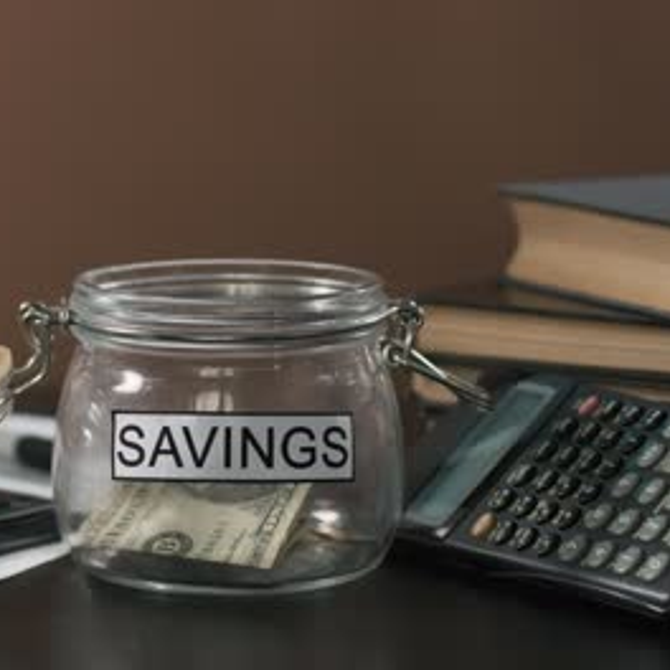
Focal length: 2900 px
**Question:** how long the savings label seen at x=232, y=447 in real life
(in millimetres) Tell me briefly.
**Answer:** Best guess, 68 millimeters.

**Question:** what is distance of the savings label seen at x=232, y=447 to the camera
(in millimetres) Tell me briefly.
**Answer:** Somewhere near 818 millimeters.

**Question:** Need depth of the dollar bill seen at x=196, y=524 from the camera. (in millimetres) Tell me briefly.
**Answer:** I'd say 836 millimeters.

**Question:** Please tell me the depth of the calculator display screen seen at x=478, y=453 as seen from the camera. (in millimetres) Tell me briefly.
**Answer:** I'd estimate 883 millimeters.

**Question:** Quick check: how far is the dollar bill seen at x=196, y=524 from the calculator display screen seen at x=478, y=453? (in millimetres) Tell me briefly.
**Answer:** roughly 100 millimeters

